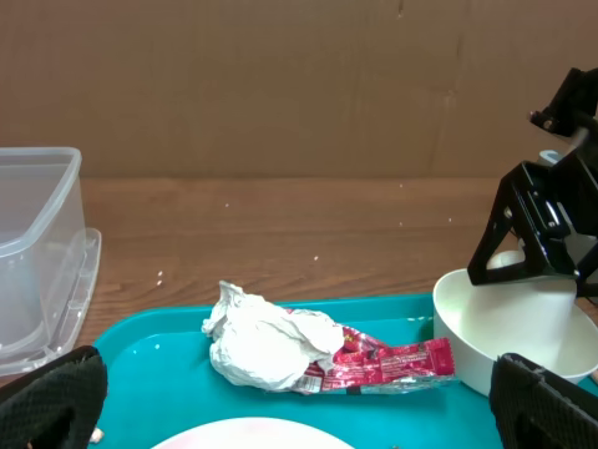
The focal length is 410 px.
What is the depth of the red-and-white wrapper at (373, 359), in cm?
29.1
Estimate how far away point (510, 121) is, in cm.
63.9
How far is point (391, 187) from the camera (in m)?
0.617
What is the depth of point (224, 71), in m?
0.537
